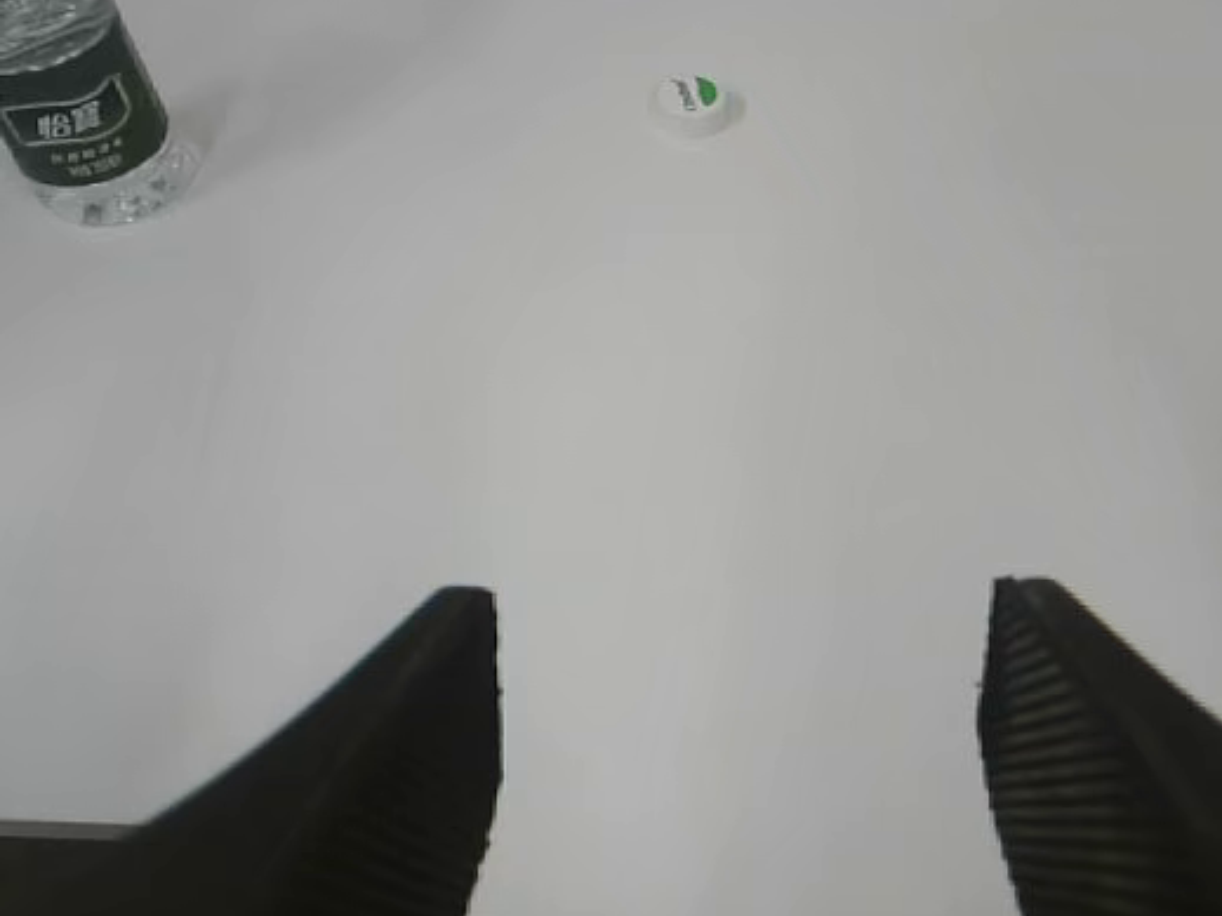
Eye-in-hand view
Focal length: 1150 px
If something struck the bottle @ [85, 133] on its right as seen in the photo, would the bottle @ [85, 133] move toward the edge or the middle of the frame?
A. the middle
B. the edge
B. the edge
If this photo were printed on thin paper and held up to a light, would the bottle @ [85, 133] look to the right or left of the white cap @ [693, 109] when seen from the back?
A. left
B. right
B. right
